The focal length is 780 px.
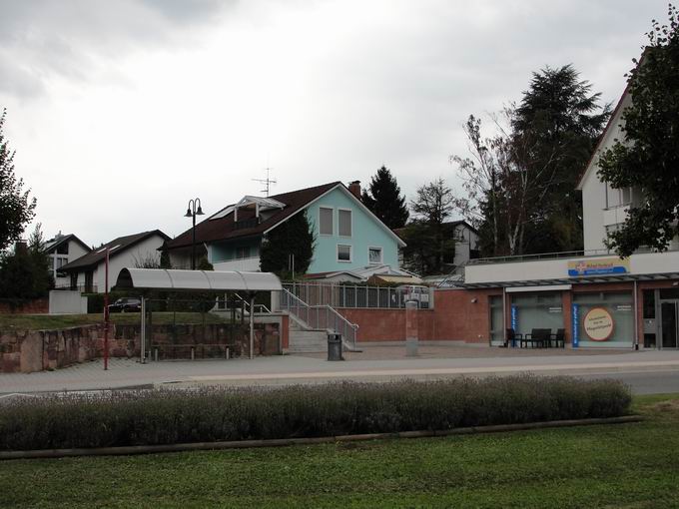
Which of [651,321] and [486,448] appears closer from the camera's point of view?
[486,448]

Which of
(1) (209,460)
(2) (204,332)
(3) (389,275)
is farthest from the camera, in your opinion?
(3) (389,275)

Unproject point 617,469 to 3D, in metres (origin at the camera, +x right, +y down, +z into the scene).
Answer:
(2.81, 2.17, 7.83)

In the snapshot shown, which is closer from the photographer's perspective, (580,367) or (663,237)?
(663,237)

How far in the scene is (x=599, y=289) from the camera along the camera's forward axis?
36.3 m

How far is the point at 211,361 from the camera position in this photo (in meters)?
26.1

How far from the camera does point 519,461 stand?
318 inches

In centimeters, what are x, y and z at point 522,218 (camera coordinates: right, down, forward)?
(1240, -247, 5250)

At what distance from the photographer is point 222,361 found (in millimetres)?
26219

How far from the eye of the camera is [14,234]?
22.1 meters

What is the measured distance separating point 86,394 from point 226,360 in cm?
1664

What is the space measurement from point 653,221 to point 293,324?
24.0 metres

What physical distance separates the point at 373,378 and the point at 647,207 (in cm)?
960

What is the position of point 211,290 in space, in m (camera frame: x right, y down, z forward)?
(-4.27, 1.21, 25.83)

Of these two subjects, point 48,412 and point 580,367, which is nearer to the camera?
point 48,412

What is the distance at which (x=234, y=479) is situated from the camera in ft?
23.7

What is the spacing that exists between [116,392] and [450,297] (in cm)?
3371

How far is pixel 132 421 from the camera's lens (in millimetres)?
8547

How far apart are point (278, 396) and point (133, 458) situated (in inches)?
81.6

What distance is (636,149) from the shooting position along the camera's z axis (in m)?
10.9

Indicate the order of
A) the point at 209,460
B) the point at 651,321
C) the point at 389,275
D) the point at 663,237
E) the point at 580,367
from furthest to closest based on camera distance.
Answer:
1. the point at 389,275
2. the point at 651,321
3. the point at 580,367
4. the point at 663,237
5. the point at 209,460

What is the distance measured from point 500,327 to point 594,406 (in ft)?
99.4

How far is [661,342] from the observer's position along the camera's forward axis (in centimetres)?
3394
